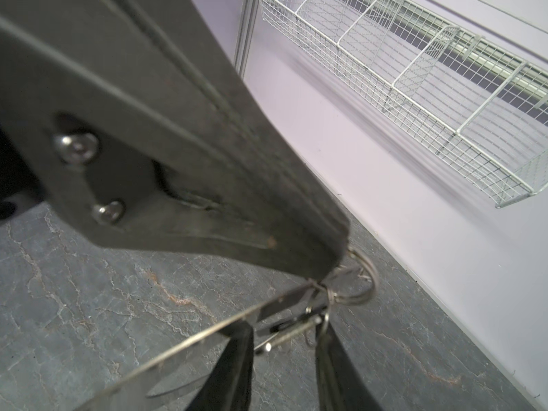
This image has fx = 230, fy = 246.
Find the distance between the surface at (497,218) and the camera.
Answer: Approximately 416 mm
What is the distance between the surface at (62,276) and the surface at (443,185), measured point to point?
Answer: Approximately 671 mm
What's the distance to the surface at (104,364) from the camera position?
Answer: Approximately 291 mm
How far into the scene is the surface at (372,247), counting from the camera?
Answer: Approximately 549 mm
